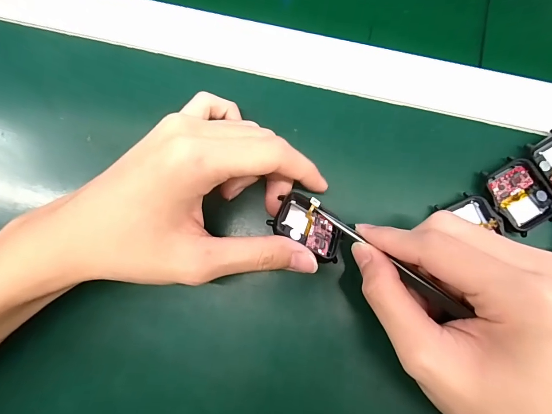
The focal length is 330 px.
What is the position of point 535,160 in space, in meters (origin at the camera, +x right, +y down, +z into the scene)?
(0.176, -0.031, 0.214)

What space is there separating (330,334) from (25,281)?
177 mm

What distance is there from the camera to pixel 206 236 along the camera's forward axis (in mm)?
175

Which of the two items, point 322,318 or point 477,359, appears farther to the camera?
point 322,318

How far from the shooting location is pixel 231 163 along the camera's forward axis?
16.5 cm

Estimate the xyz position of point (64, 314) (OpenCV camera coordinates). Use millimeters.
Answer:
(-128, 65, 205)

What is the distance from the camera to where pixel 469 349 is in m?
0.149

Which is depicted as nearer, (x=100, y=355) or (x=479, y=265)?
(x=479, y=265)

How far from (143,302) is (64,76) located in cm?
61.6

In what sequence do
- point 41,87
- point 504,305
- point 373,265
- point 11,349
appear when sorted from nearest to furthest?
point 504,305 < point 373,265 < point 11,349 < point 41,87

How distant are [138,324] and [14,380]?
0.077 m

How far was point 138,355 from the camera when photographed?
0.702 ft

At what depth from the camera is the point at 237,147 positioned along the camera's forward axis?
0.165 meters

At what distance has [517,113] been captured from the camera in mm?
334

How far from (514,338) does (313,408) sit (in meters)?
0.130

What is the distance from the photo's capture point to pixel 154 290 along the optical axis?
0.701 feet

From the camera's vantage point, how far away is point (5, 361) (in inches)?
8.06

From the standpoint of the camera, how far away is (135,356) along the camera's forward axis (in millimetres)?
214

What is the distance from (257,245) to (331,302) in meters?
0.081

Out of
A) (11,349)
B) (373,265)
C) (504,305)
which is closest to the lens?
(504,305)

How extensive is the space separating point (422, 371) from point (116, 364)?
7.14 inches

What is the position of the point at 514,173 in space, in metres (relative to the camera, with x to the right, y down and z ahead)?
(0.162, -0.022, 0.214)
